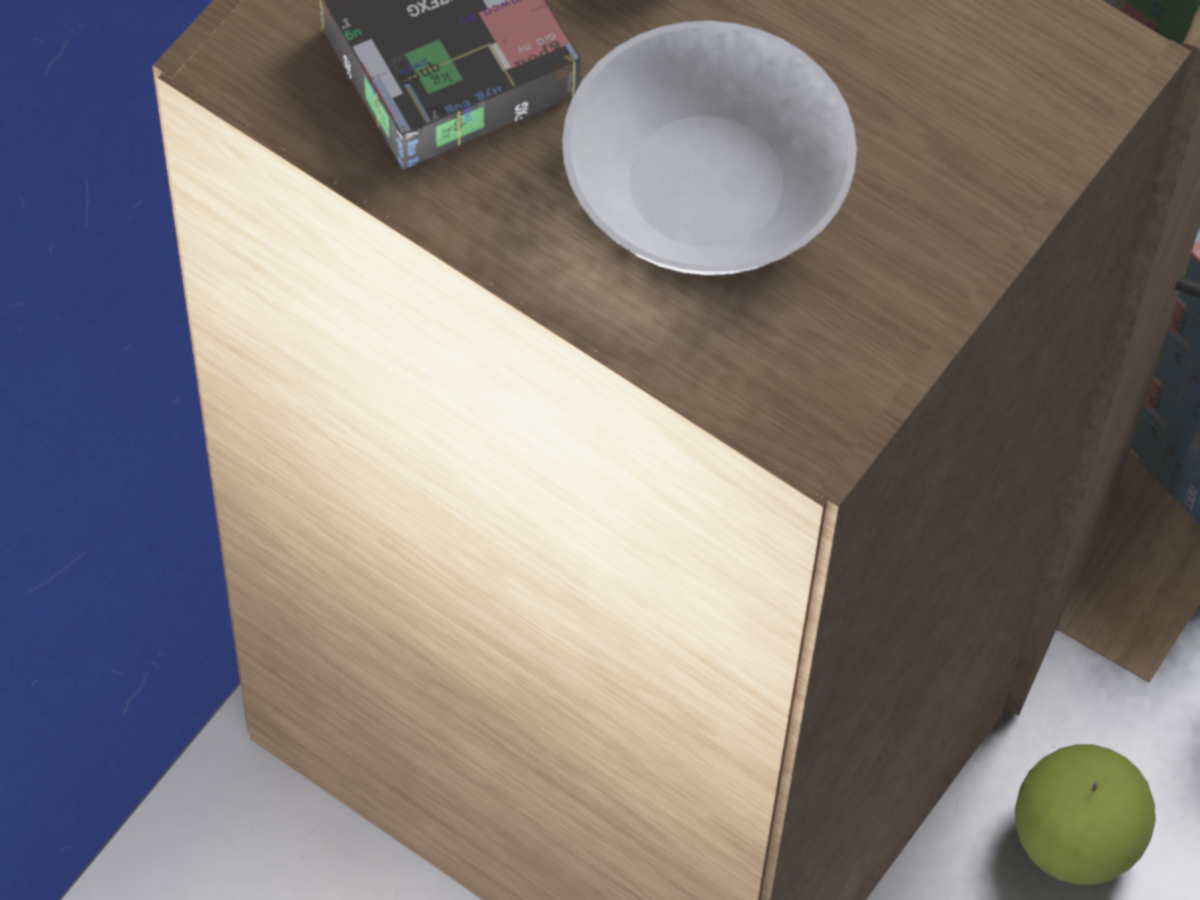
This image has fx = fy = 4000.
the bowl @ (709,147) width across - 0.4 ft.
